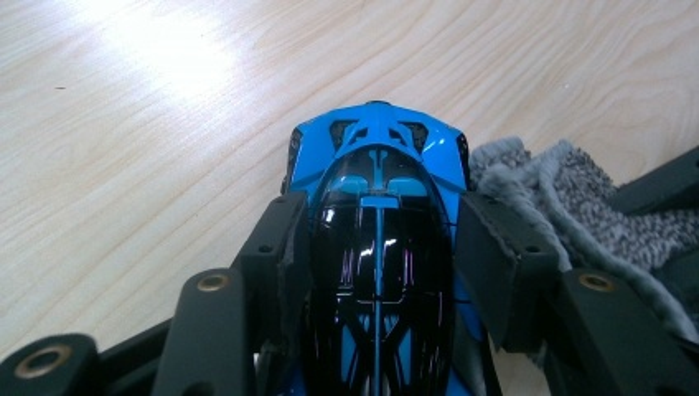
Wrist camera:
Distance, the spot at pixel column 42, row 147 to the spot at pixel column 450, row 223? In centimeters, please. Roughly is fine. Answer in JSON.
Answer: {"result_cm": 18}
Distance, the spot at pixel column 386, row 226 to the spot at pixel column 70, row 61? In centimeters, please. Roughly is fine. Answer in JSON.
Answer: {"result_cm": 20}
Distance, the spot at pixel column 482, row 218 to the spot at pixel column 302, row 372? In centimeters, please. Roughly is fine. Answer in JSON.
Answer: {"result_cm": 5}
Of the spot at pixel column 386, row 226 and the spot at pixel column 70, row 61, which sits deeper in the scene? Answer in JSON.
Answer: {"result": "spot at pixel column 70, row 61"}
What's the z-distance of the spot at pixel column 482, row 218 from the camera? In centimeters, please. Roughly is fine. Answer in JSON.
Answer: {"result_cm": 8}
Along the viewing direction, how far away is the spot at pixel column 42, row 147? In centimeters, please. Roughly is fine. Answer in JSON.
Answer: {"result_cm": 16}
